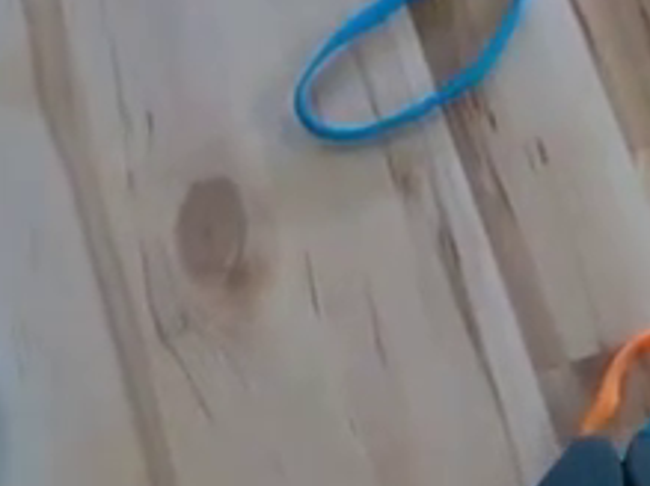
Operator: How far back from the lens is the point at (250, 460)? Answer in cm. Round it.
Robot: Its depth is about 23 cm.
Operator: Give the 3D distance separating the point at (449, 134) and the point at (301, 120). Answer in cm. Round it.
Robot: 4 cm or so.
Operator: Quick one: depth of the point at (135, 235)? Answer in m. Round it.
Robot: Around 0.25 m.
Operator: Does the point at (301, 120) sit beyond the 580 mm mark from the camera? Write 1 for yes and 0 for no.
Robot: 0
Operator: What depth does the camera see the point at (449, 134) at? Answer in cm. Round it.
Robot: I'd estimate 26 cm.
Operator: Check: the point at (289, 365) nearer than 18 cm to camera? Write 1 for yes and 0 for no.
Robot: 0
